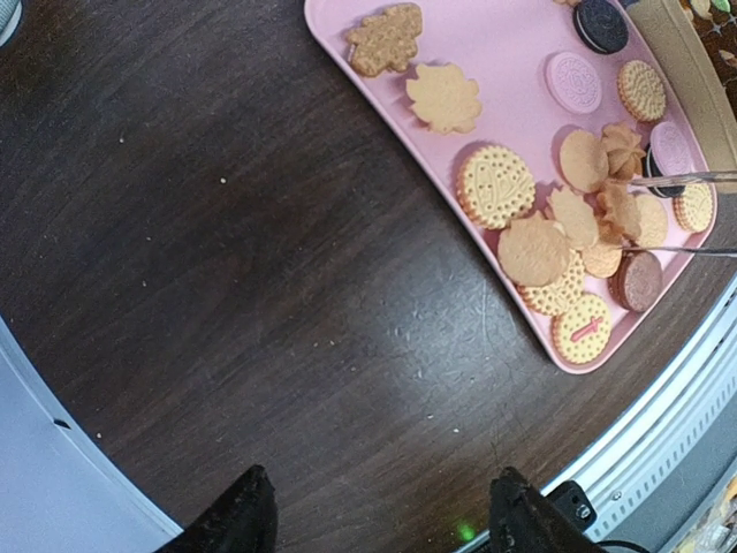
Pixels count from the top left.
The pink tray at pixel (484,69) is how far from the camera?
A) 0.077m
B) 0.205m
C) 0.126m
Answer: B
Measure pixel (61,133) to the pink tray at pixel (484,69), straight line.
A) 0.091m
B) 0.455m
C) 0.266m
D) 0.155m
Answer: C
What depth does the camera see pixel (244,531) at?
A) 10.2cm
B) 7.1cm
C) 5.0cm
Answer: B
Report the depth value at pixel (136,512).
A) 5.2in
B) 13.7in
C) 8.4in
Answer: C
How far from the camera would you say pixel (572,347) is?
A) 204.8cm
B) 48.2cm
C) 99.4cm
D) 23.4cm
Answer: D
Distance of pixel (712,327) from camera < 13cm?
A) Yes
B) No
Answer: B
